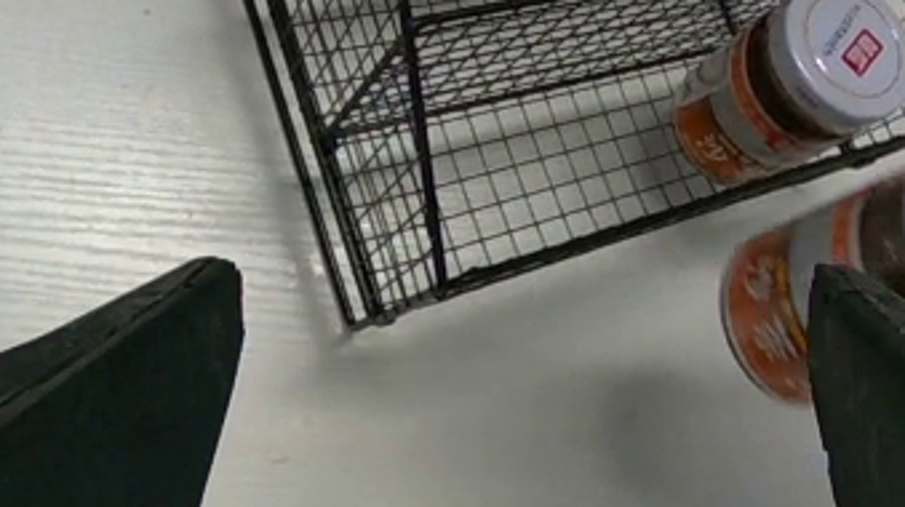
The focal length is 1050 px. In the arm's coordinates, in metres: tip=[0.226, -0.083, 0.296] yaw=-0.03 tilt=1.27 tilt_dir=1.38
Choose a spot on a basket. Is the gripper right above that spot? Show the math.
Basket: pixel (473, 81)
Going straight down, the gripper lands at: (200, 440)
Offset right in the picture ≈ 0.097 m
Offset up in the picture ≈ 0.161 m
Picture right, in the arm's axes = (cos(yaw), sin(yaw)) = (cos(-0.03), sin(-0.03)) = (1.000, -0.030)
Picture up, in the arm's axes = (-sin(yaw), cos(yaw)) = (0.030, 1.000)
Move = offset right · picture right + offset up · picture up = 0.097 · (1.000, -0.030) + 0.161 · (0.030, 1.000) = (0.102, 0.158) m
Target = tip + move = (0.226, -0.083) + (0.102, 0.158) = (0.328, 0.075) m
Length of the move = √(0.102² + 0.158²) = 0.188 m
Lined up (within 0.02 m)? 0.188 ≥ 0.02, so no
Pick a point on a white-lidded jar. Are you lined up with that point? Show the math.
White-lidded jar: pixel (823, 68)
Going straight down, the gripper lands at: (200, 440)
Offset right in the picture ≈ 0.189 m
Offset up in the picture ≈ 0.135 m
Picture right, in the arm's axes = (cos(yaw), sin(yaw)) = (cos(-0.03), sin(-0.03)) = (1.000, -0.030)
Picture up, in the arm's axes = (-sin(yaw), cos(yaw)) = (0.030, 1.000)
Move = offset right · picture right + offset up · picture up = 0.189 · (1.000, -0.030) + 0.135 · (0.030, 1.000) = (0.193, 0.129) m
Target = tip + move = (0.226, -0.083) + (0.193, 0.129) = (0.419, 0.046) m
Length of the move = √(0.193² + 0.129²) = 0.232 m
Lined up (within 0.02 m)? 0.232 ≥ 0.02, so no
